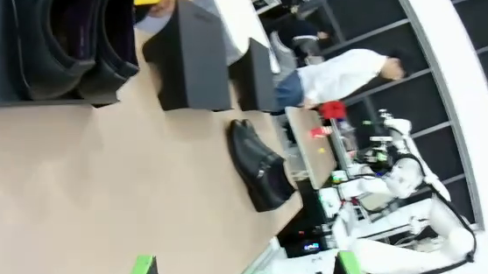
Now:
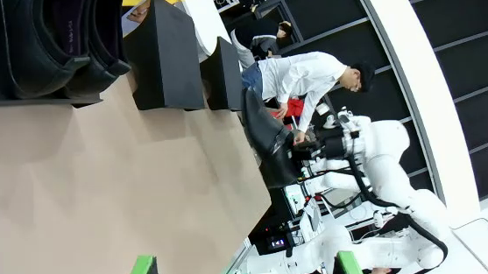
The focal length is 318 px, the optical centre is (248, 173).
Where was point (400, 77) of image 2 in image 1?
[439, 80]
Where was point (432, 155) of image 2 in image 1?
[469, 161]
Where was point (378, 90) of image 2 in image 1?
[418, 93]
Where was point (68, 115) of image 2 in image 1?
[87, 115]
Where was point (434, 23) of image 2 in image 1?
[474, 25]
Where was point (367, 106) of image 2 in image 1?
[407, 109]
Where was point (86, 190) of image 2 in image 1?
[101, 188]
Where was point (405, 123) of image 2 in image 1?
[443, 128]
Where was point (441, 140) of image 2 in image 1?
[480, 146]
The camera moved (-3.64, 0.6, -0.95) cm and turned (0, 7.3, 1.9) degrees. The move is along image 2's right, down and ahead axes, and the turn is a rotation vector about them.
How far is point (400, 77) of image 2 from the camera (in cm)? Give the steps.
Same point in image 1: (439, 80)
Lens distortion: too large to triangulate
Depth by eye ~ 393.2 cm
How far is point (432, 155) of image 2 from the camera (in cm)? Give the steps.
Same point in image 1: (469, 161)
Lens distortion: too large to triangulate
Depth by eye ~ 391.5 cm
